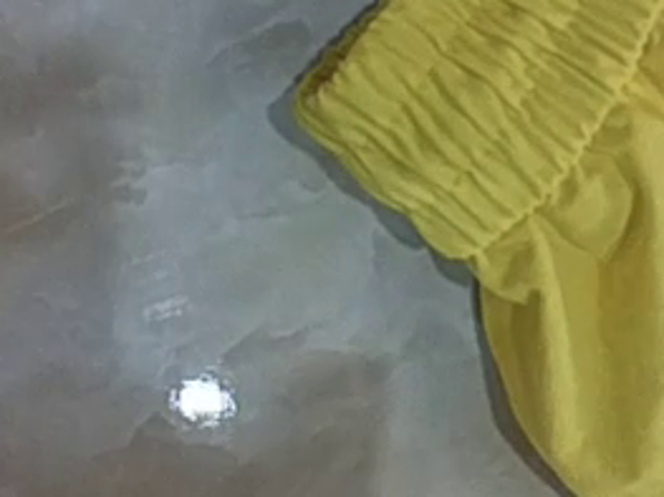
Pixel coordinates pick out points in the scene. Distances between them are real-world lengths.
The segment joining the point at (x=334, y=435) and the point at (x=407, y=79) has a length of 0.095 m.
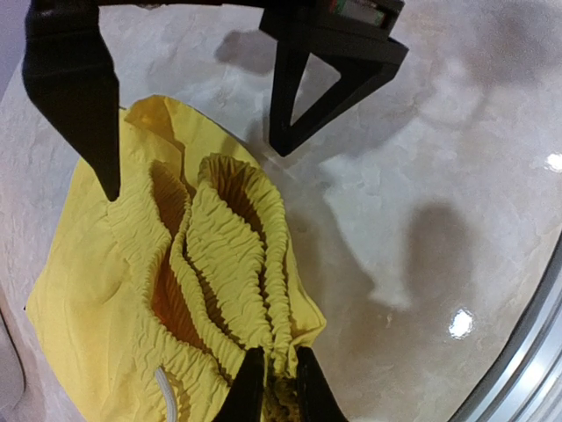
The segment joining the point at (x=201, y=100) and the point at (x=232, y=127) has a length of 0.038 m.
